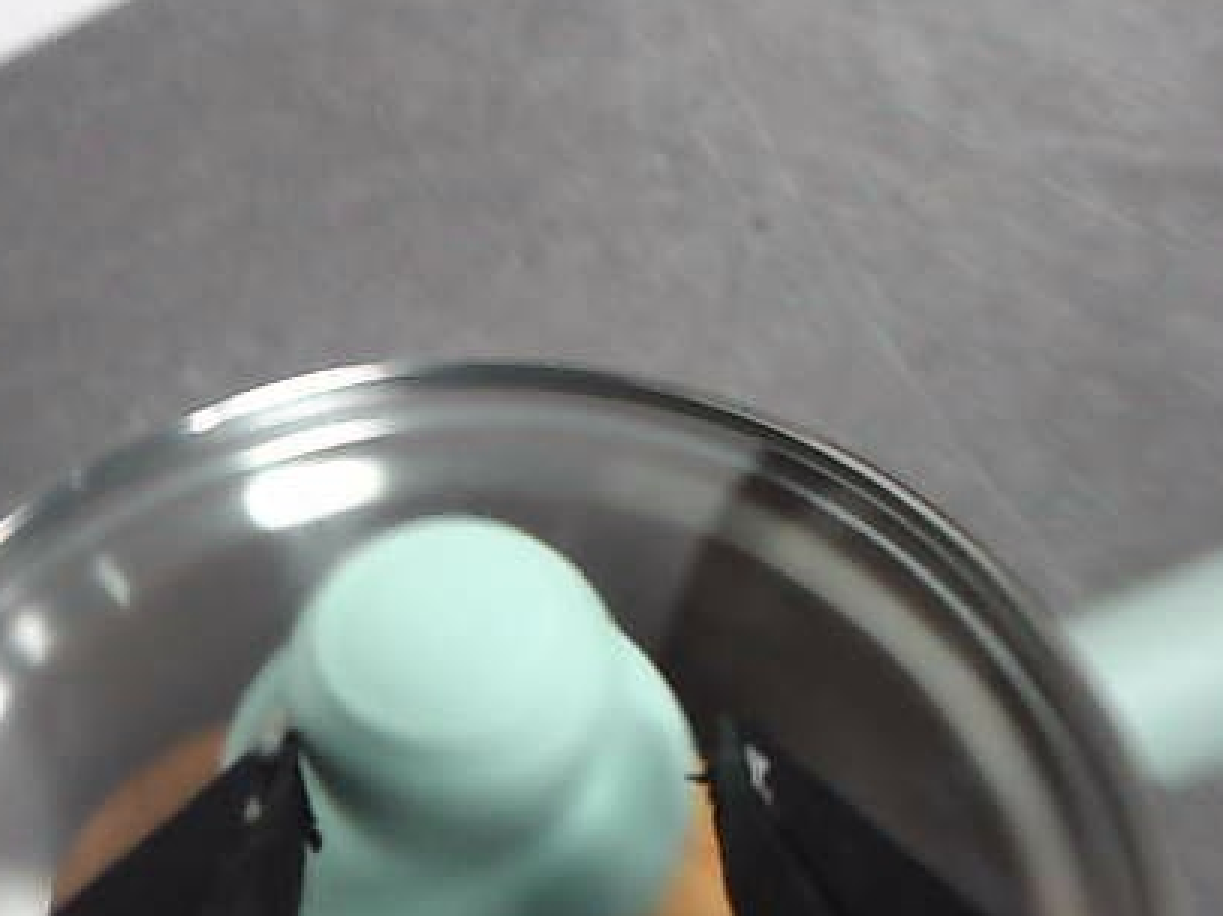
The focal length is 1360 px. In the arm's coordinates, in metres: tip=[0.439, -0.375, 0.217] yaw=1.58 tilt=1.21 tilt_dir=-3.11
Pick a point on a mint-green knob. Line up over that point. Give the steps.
Mint-green knob: at (477, 718)
Going straight down, the gripper lands at: (524, 773)
Offset right in the image ≈ -0.004 m
Offset up in the image ≈ 0.003 m
Image right, in the arm's axes = (cos(yaw), sin(yaw)) = (cos(1.58), sin(1.58)) = (-0.009, 1.000)
Image up, in the arm's axes = (-sin(yaw), cos(yaw)) = (-1.000, -0.009)
Move = offset right × image right + offset up × image up = -0.004 × (-0.009, 1.000) + 0.003 × (-1.000, -0.009) = (-0.003, -0.004) m
Target = tip + move = (0.439, -0.375) + (-0.003, -0.004) = (0.436, -0.379) m
Distance to move = √((-0.003)² + (-0.004)²) = 0.005 m
Lined up to begin with (within 0.02 m)? 0.005 < 0.02, so yes
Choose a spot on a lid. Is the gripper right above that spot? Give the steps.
Lid: at (134, 595)
Going straight down, the gripper lands at: (524, 773)
Offset right in the image ≈ -0.058 m
Offset up in the image ≈ 0.062 m
Image right, in the arm's axes = (cos(yaw), sin(yaw)) = (cos(1.58), sin(1.58)) = (-0.009, 1.000)
Image up, in the arm's axes = (-sin(yaw), cos(yaw)) = (-1.000, -0.009)
Move = offset right × image right + offset up × image up = -0.058 × (-0.009, 1.000) + 0.062 × (-1.000, -0.009) = (-0.061, -0.059) m
Target = tip + move = (0.439, -0.375) + (-0.061, -0.059) = (0.378, -0.434) m
Distance to move = √((-0.061)² + (-0.059)²) = 0.085 m
Lined up (within 0.02 m)? 0.085 ≥ 0.02, so no
